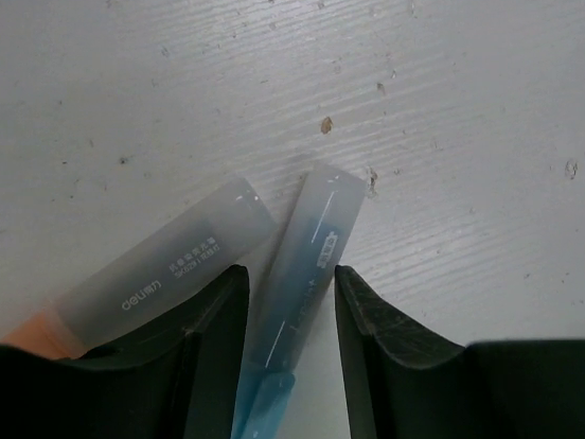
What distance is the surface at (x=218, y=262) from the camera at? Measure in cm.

The camera is 15.1 centimetres from the surface at (x=218, y=262).

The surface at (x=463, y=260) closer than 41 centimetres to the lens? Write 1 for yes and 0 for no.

1

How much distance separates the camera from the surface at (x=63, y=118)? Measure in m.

Maybe 0.135 metres.

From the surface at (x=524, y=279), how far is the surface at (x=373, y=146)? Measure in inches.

Approximately 3.6 inches.

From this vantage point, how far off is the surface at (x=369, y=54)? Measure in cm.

I'd estimate 14.9 centimetres.

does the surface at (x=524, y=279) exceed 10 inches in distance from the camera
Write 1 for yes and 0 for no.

0

